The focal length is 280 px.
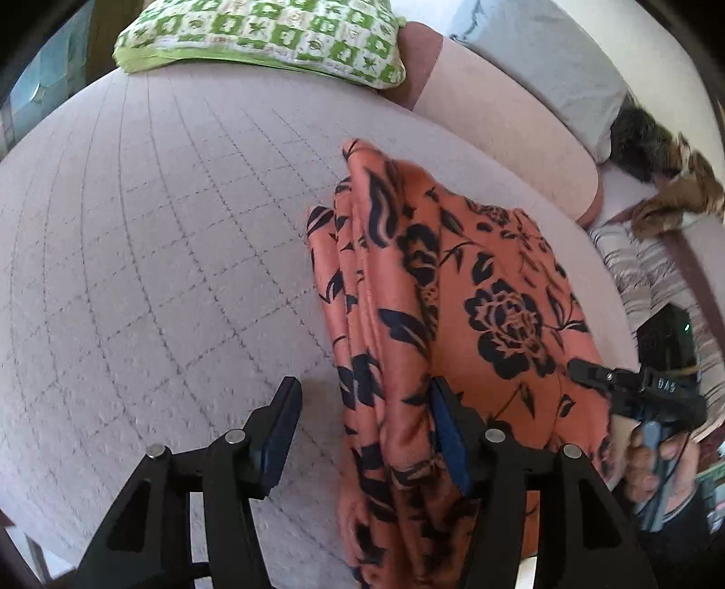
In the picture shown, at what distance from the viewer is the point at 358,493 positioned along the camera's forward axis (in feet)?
0.334

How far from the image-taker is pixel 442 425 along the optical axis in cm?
9.4

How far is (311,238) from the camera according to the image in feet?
0.548

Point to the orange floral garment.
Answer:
(480, 290)

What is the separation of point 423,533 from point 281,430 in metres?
0.079

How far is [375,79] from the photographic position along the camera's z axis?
36.7 centimetres

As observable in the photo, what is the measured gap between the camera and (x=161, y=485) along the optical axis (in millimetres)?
48

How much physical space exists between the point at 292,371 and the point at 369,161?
117 mm

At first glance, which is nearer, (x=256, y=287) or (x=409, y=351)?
(x=409, y=351)

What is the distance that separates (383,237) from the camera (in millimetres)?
126

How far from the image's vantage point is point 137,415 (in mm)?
86

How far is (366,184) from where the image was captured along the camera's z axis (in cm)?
13.4

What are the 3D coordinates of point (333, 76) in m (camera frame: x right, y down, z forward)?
(-0.048, -0.405, 0.364)

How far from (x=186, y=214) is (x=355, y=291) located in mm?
121

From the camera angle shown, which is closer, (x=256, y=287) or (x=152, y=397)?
(x=152, y=397)

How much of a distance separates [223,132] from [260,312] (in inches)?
7.63

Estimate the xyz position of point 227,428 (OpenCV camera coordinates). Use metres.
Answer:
(-0.057, 0.052, 0.102)

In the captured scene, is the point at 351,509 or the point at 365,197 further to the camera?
the point at 365,197
